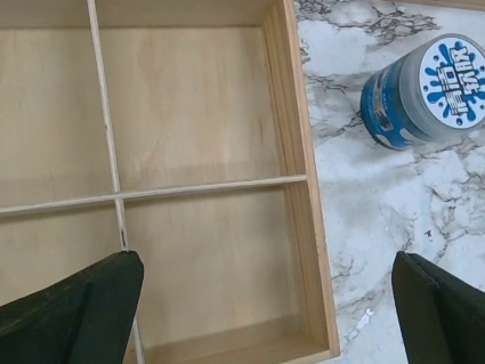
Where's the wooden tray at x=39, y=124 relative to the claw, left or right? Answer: The answer is left.
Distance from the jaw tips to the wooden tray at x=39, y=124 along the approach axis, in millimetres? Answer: Something like 122 millimetres.
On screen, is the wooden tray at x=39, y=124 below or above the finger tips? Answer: In the picture, the wooden tray at x=39, y=124 is above the finger tips.
